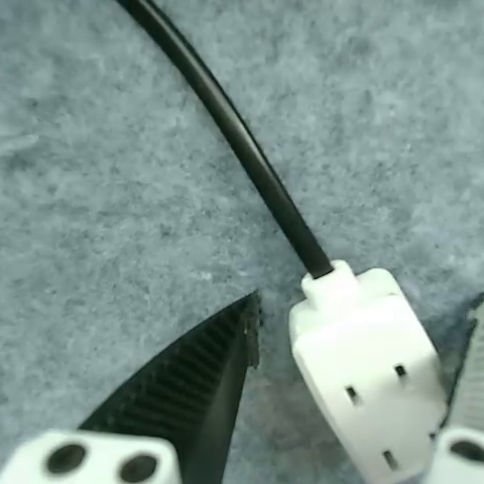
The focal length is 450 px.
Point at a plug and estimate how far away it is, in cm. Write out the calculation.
Position in the image: (364, 352)
Endpoints: (314, 399), (428, 339)
Apparent size = √((428 − 314)² + (399 − 339)²) = 129 px
Real size ≈ 3.0 cm
Distance = focal length × real size / apparent size = 450 × 3.0 / 129 = 10.5 cm
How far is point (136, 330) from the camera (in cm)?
12.1
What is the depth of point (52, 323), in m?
0.121
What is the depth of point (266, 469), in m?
0.138
